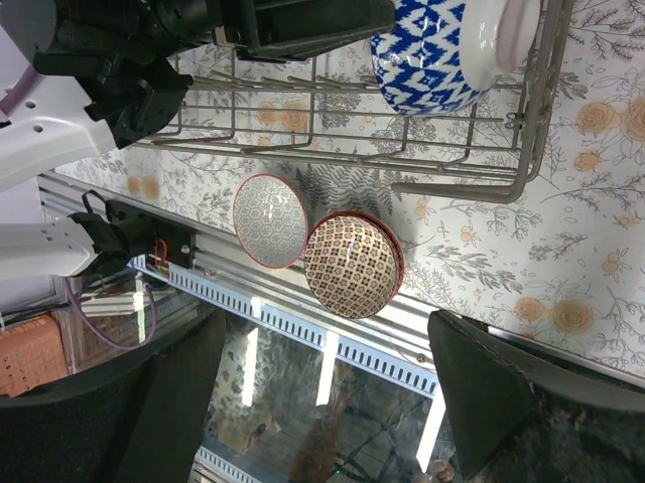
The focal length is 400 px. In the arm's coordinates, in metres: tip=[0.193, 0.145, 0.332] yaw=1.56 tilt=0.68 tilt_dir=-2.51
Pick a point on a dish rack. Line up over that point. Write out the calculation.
Dish rack: pixel (485, 176)
Where the gripper would land: (459, 170)
Error right in the image ~ 0.028 m
Error up in the image ~ -0.004 m
Image right, in the arm's axes = (cos(yaw), sin(yaw)) = (cos(1.56), sin(1.56)) = (0.011, 1.000)
Image up, in the arm's axes = (-sin(yaw), cos(yaw)) = (-1.000, 0.011)
Move = error right * image right + error up * image up = 0.028 * (0.011, 1.000) + (-0.004) * (-1.000, 0.011) = (0.004, 0.028) m
Goal = tip + move = (0.193, 0.145) + (0.004, 0.028) = (0.197, 0.173) m
Distance to move = sqrt(0.004**2 + 0.028**2) = 0.028 m
Lined up to begin with (within 0.02 m)? 0.028 >= 0.02, so no
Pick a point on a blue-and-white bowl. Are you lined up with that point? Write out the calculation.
Blue-and-white bowl: pixel (446, 50)
Where the gripper would land: (459, 170)
Error right in the image ~ 0.015 m (as if seen from straight overhead; perspective puts the point's pixel left of the landing spot)
Error up in the image ~ 0.096 m
Image right, in the arm's axes = (cos(yaw), sin(yaw)) = (cos(1.56), sin(1.56)) = (0.011, 1.000)
Image up, in the arm's axes = (-sin(yaw), cos(yaw)) = (-1.000, 0.011)
Move = error right * image right + error up * image up = 0.015 * (0.011, 1.000) + 0.096 * (-1.000, 0.011) = (-0.096, 0.016) m
Goal = tip + move = (0.193, 0.145) + (-0.096, 0.016) = (0.097, 0.161) m
Distance to move = sqrt((-0.096)**2 + 0.016**2) = 0.097 m
Lined up (within 0.02 m)? 0.097 >= 0.02, so no
